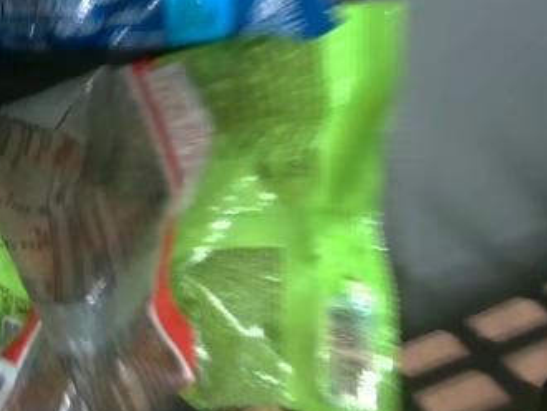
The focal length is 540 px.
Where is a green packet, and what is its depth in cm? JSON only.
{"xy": [284, 295], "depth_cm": 17.8}
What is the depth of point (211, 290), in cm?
17.5
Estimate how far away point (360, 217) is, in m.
0.182
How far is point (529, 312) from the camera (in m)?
0.209
